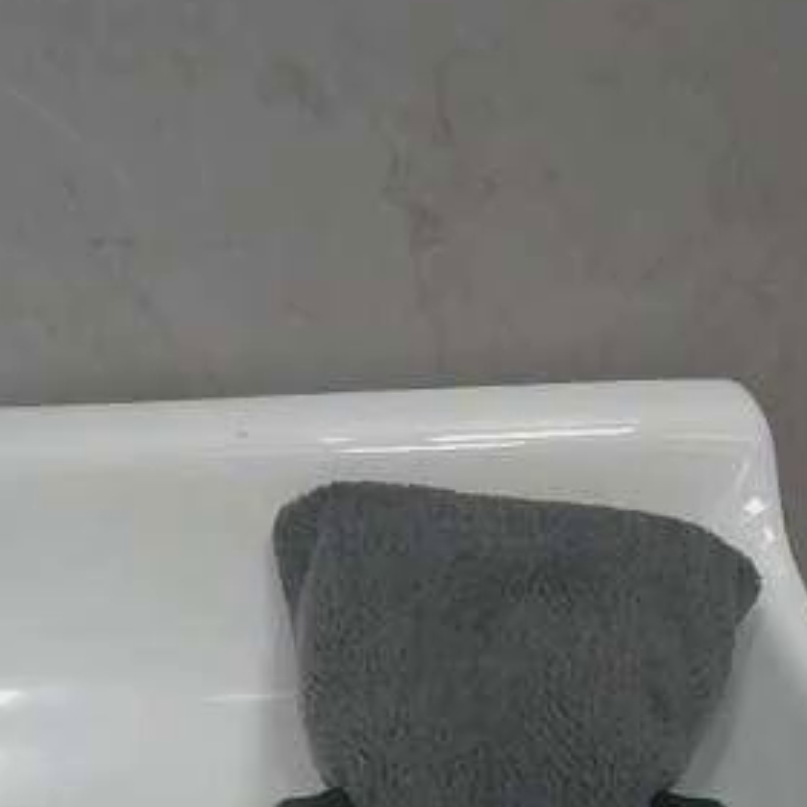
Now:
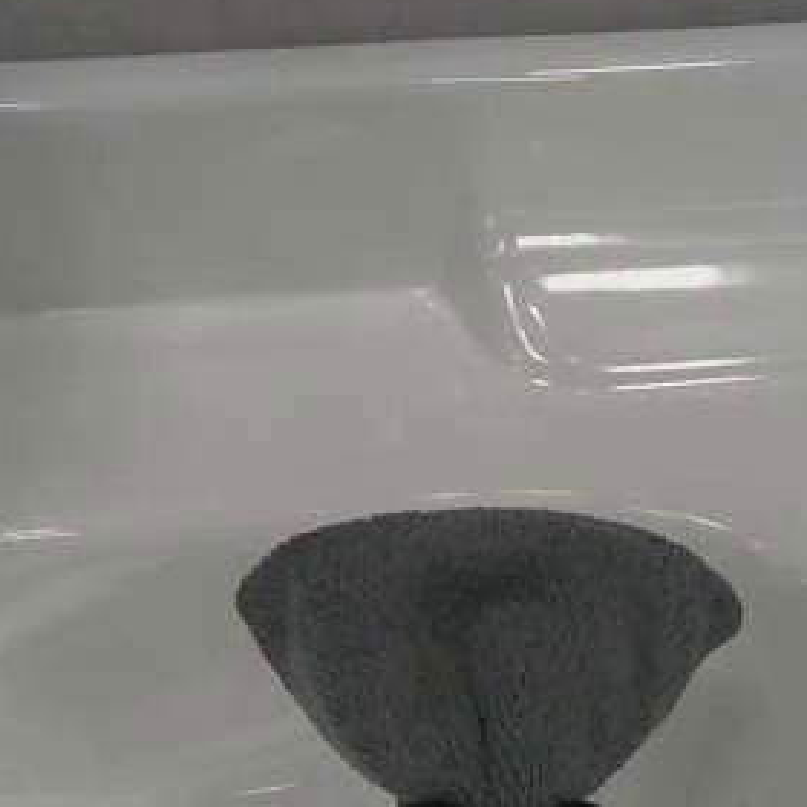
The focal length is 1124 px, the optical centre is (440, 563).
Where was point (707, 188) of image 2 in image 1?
[155, 612]
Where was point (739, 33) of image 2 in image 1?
[202, 411]
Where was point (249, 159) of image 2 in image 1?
out of view
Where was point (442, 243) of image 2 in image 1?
out of view
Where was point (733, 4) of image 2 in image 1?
[205, 372]
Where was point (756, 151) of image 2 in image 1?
[223, 564]
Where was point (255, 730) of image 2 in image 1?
out of view
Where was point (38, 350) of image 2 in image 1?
out of view
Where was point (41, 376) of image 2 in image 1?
out of view
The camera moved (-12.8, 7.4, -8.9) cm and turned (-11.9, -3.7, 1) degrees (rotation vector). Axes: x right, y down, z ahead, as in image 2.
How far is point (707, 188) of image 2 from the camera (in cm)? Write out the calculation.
Same point in image 1: (155, 612)
Lens distortion: small
Corrected for the turn = (155, 612) rotated by (11.9, 3.7, -1) degrees = (227, 382)
Shift in x = 227 − 707 = -480 px
Pixels from centre = 227 − 440 = -213 px
Depth = (focal length × move right − pixels from centre × move ahead) / shift = (1124 × (-12.8) − (-213) × (-8.9)) / (-480) = (-14387.2 − 1895.7) / (-480) = -16282.9 / (-480) = 33.9 cm
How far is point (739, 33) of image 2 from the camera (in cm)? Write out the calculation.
Same point in image 1: (202, 411)
Lens distortion: small
Corrected for the turn = (202, 411) rotated by (11.9, 3.7, -1) degrees = (262, 170)
Shift in x = 262 − 739 = -477 px
Pixels from centre = 262 − 440 = -178 px
Depth = (focal length × move right − pixels from centre × move ahead) / shift = (1124 × (-12.8) − (-178) × (-8.9)) / (-477) = (-14387.2 − 1584.2) / (-477) = -15971.4 / (-477) = 33.5 cm
